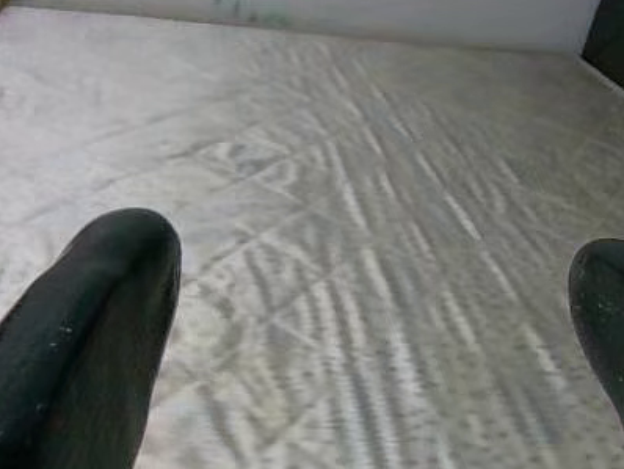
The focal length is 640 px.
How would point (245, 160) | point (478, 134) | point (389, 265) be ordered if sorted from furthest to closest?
point (478, 134) > point (245, 160) > point (389, 265)

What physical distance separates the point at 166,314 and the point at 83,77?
3.236 ft

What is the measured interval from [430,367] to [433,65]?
32.44 inches

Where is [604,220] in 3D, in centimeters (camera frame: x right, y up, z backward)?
(40.6, 2.0, -86.4)

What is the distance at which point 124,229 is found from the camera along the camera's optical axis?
92mm

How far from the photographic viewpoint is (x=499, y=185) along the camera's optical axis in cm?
90.2

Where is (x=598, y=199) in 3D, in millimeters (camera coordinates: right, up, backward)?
(420, 51, -912)

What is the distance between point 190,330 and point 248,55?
70.6 centimetres

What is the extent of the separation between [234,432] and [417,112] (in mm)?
704

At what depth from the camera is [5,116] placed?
865mm

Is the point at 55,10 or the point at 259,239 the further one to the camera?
the point at 55,10

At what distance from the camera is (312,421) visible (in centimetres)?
53.0

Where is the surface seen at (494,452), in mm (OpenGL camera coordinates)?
(152, -181, -527)

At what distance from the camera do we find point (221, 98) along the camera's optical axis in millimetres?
999

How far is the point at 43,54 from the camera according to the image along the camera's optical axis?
1043mm

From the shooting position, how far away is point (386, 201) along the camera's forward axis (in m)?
0.821

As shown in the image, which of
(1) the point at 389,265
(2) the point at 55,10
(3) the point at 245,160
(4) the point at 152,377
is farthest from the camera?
(2) the point at 55,10

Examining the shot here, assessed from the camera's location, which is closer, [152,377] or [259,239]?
[152,377]

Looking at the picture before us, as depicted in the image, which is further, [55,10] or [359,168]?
[55,10]

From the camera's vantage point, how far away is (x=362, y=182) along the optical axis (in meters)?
0.850

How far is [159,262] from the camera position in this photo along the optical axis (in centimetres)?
9.4

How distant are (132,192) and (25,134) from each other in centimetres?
19.2

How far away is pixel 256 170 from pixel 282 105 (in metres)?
0.212
